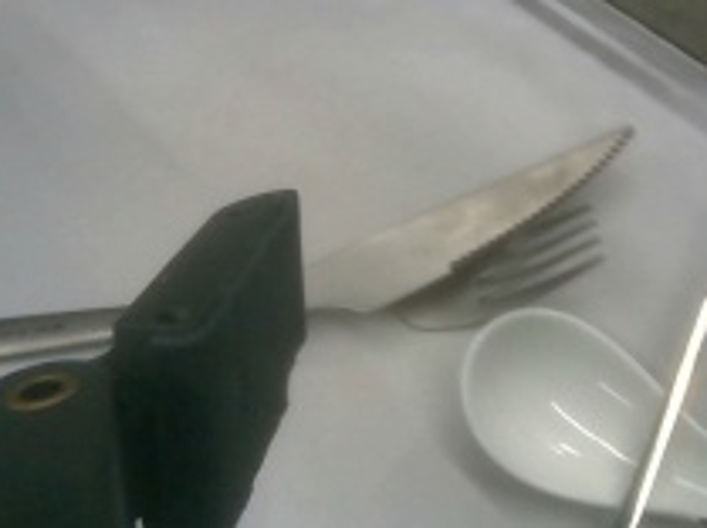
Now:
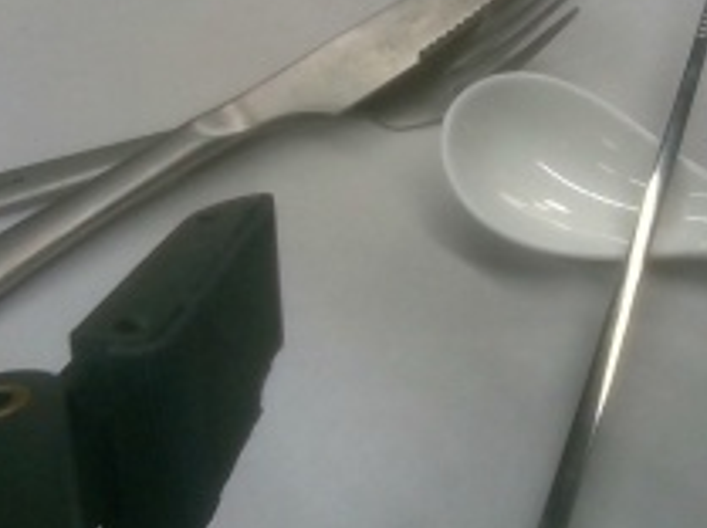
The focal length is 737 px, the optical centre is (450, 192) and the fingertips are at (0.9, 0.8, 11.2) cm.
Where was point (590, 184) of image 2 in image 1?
[598, 431]
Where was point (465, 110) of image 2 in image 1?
[490, 341]
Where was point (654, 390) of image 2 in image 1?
out of view
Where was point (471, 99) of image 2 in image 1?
[498, 332]
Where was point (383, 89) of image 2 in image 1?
[413, 295]
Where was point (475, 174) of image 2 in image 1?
[489, 403]
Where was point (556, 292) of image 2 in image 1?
out of view
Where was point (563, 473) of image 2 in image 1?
out of view
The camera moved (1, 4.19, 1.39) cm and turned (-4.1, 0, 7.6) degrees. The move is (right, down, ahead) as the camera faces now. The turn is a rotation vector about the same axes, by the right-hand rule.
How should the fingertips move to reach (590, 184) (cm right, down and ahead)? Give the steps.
Match in image 1: (598, 431)
Lens distortion: small
Corrected for the turn = (598, 431) rotated by (4.1, 0, -7.6) degrees = (621, 353)
Disparity in y = 353 − 184 = 169 px
Pixels from centre = 353 − 192 = 161 px
Depth = (focal length × move down − pixels from centre × move ahead) / disparity = (737 × 4.19 − 161 × 1.39) / 169 = (3088.03 − 223.79) / 169 = 2864.24 / 169 = 16.9 cm
Right of the camera = (x − centre x) × depth / focal length = (590 − 450) × 16.9 / 737 = 3.2 cm
Down from the camera = (y − centre y) × depth / focal length = (184 − 192) × 16.9 / 737 = -0.2 cm
Offset = (right, down, depth) − fingertips = (3.2, -0.2, 16.9) − (0.9, 0.8, 11.2) = (2.3, -1.0, 5.7) cm
Between the fingers? no
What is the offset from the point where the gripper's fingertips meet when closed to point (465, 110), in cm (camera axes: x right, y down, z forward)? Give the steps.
Match in image 1: (490, 341)
Lens distortion: small
Corrected for the turn = (490, 341) rotated by (4.1, 0, -7.6) degrees = (505, 280)
Disparity in y = 280 − 110 = 170 px
Pixels from centre = 280 − 192 = 88 px
Depth = (focal length × move down − pixels from centre × move ahead) / disparity = (737 × 4.19 − 88 × 1.39) / 170 = (3088.03 − 122.32) / 170 = 2965.71 / 170 = 17.4 cm
Right of the camera = (x − centre x) × depth / focal length = (465 − 450) × 17.4 / 737 = 0.4 cm
Down from the camera = (y − centre y) × depth / focal length = (110 − 192) × 17.4 / 737 = -1.9 cm
Offset = (right, down, depth) − fingertips = (0.4, -1.9, 17.4) − (0.9, 0.8, 11.2) = (-0.5, -2.7, 6.2) cm
Between the fingers? no
